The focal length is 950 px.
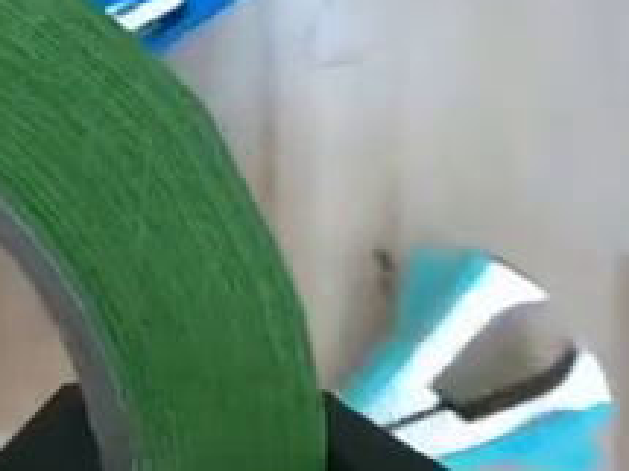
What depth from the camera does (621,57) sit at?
21.4 cm

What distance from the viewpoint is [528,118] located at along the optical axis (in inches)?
8.29

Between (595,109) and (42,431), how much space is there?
158 mm

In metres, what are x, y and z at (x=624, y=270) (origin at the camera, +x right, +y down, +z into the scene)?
(0.065, 0.008, 0.222)

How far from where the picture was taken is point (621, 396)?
22.7cm

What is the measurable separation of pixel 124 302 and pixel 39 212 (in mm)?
12

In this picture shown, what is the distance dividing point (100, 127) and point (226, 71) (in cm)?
10.6

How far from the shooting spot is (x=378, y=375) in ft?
0.644

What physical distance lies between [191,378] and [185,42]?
0.112 metres

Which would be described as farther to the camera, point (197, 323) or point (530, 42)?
point (530, 42)

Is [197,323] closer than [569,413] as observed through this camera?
Yes

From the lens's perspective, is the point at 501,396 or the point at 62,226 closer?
the point at 62,226

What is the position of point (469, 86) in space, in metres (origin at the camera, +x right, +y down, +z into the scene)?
(0.030, -0.030, 0.206)

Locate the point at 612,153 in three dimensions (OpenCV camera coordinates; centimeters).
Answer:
(6.1, -1.7, 21.7)

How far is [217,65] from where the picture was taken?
0.190 meters

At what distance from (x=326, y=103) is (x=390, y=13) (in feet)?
0.072

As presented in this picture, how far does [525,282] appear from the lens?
7.66 inches

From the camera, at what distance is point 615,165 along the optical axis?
0.715ft

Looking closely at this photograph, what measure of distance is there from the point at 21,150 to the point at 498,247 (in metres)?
0.143

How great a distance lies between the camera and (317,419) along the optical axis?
3.63 inches

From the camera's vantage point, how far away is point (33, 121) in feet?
0.283
